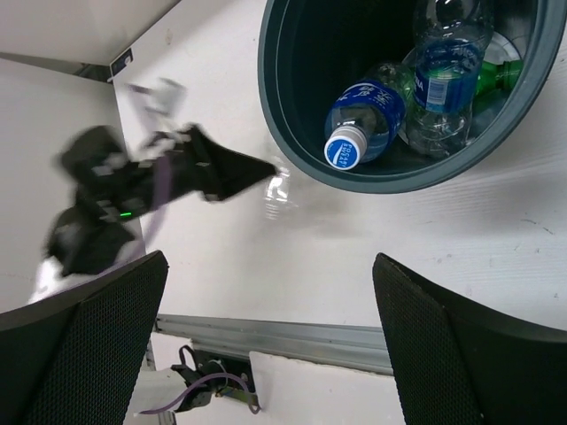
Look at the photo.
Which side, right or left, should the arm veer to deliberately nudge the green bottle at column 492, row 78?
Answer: right
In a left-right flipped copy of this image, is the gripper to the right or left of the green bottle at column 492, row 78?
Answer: right
